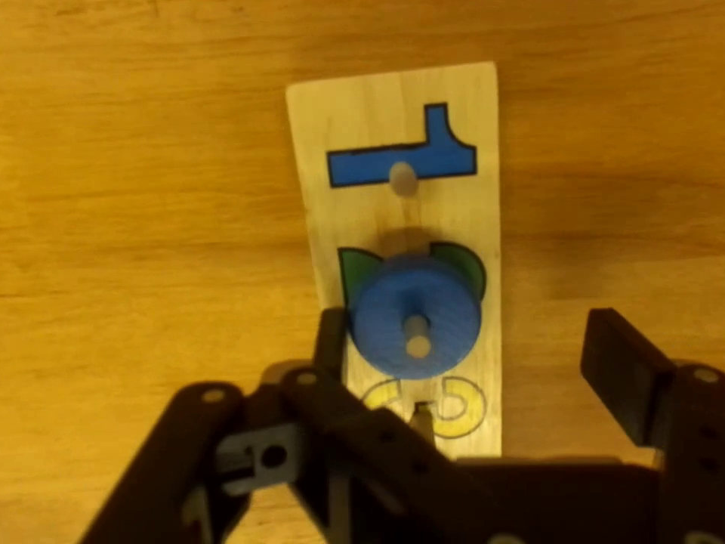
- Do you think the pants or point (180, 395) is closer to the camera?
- No pants in view, so I can't say.
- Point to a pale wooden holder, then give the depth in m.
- (359, 214), 0.155 meters
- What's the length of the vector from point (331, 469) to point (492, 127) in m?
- 0.096 meters
